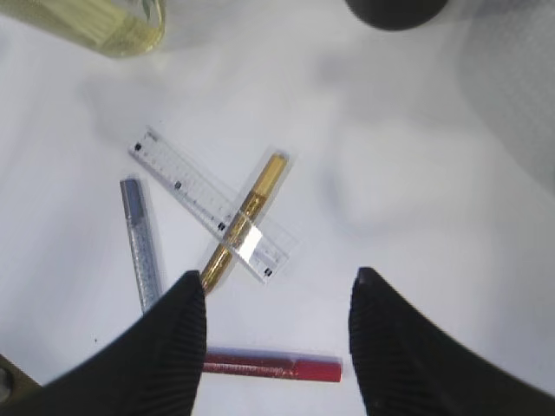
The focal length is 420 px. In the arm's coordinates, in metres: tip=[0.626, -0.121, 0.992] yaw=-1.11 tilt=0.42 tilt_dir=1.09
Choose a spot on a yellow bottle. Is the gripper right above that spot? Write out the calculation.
Yellow bottle: at (116, 28)
Spot straight below the gripper: (338, 202)
Error right in the image ≈ -0.154 m
Error up in the image ≈ 0.124 m
Image right, in the arm's axes = (cos(yaw), sin(yaw)) = (cos(-1.11), sin(-1.11)) = (0.445, -0.896)
Image up, in the arm's axes = (-sin(yaw), cos(yaw)) = (0.896, 0.445)
Move = error right × image right + error up × image up = -0.154 × (0.445, -0.896) + 0.124 × (0.896, 0.445) = (0.043, 0.193) m
Target = tip + move = (0.626, -0.121) + (0.043, 0.193) = (0.669, 0.072) m
Length of the move = √(0.043² + 0.193²) = 0.198 m
Lined up (within 0.02 m)? 0.198 ≥ 0.02, so no
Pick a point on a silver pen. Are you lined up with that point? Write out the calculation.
Silver pen: at (140, 233)
Spot straight below the gripper: (338, 202)
Error right in the image ≈ -0.156 m
Error up in the image ≈ -0.027 m
Image right, in the arm's axes = (cos(yaw), sin(yaw)) = (cos(-1.11), sin(-1.11)) = (0.445, -0.896)
Image up, in the arm's axes = (-sin(yaw), cos(yaw)) = (0.896, 0.445)
Move = error right × image right + error up × image up = -0.156 × (0.445, -0.896) + (-0.027) × (0.896, 0.445) = (-0.094, 0.128) m
Target = tip + move = (0.626, -0.121) + (-0.094, 0.128) = (0.532, 0.007) m
Length of the move = √((-0.094)² + 0.128²) = 0.159 m
Lined up (within 0.02 m)? 0.159 ≥ 0.02, so no
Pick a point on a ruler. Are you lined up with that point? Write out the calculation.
Ruler: at (257, 250)
Spot straight below the gripper: (338, 202)
Error right in the image ≈ -0.062 m
Error up in the image ≈ -0.039 m
Image right, in the arm's axes = (cos(yaw), sin(yaw)) = (cos(-1.11), sin(-1.11)) = (0.445, -0.896)
Image up, in the arm's axes = (-sin(yaw), cos(yaw)) = (0.896, 0.445)
Move = error right × image right + error up × image up = -0.062 × (0.445, -0.896) + (-0.039) × (0.896, 0.445) = (-0.063, 0.038) m
Target = tip + move = (0.626, -0.121) + (-0.063, 0.038) = (0.563, -0.083) m
Length of the move = √((-0.063)² + 0.038²) = 0.074 m
Lined up (within 0.02 m)? 0.074 ≥ 0.02, so no
